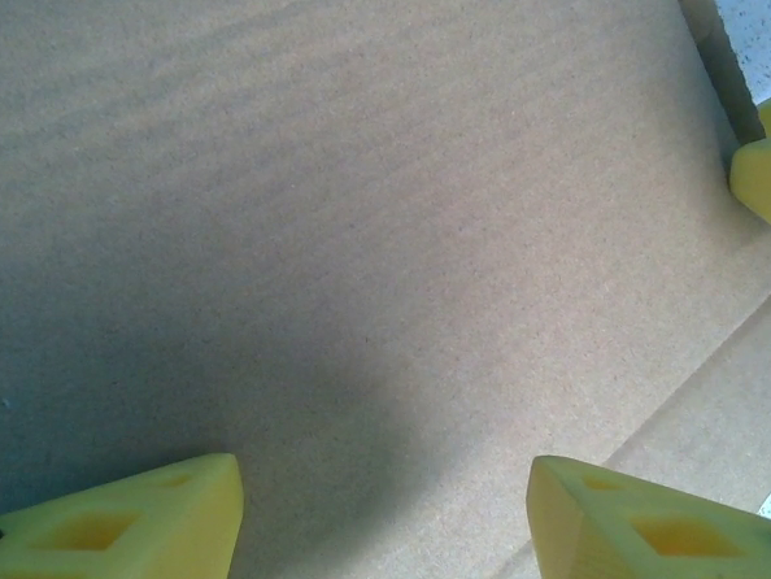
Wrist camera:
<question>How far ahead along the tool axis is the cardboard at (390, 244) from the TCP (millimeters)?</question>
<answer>37 mm</answer>
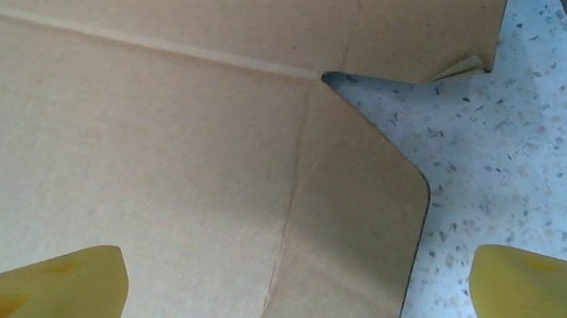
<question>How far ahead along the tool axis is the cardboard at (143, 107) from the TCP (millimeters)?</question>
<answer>94 mm</answer>
